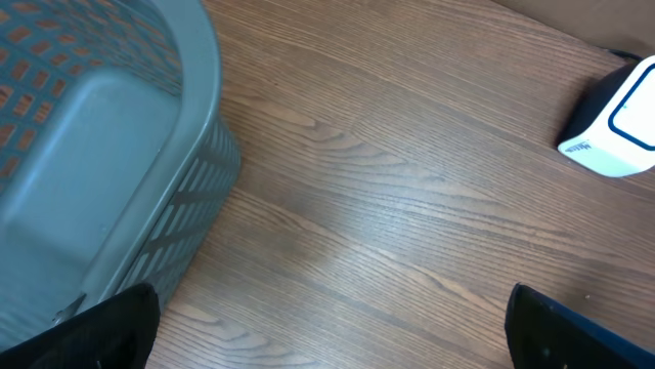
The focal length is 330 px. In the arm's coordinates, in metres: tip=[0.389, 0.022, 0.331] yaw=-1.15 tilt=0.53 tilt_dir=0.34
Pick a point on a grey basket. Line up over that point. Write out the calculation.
Grey basket: at (119, 152)
Where the gripper would land: (316, 231)
Offset right in the picture ≈ -0.260 m
Offset up in the picture ≈ 0.099 m
Picture right, in the arm's axes = (cos(yaw), sin(yaw)) = (cos(-1.15), sin(-1.15)) = (0.408, -0.913)
Picture up, in the arm's axes = (-sin(yaw), cos(yaw)) = (0.913, 0.408)
Move = offset right × picture right + offset up × picture up = -0.260 × (0.408, -0.913) + 0.099 × (0.913, 0.408) = (-0.016, 0.278) m
Target = tip + move = (0.389, 0.022) + (-0.016, 0.278) = (0.373, 0.300) m
Distance to move = √((-0.016)² + 0.278²) = 0.278 m
Lined up already (within 0.02 m)? 0.278 ≥ 0.02, so no
